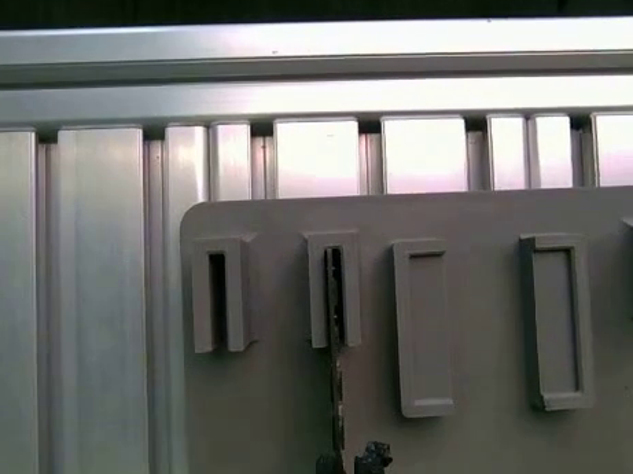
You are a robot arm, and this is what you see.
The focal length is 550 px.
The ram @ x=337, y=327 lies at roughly 16.7cm from the camera.
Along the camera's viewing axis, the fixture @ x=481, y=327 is 19.0cm out.
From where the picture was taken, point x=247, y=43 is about 20.0cm away.
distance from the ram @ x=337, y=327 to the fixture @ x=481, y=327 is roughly 5.7cm
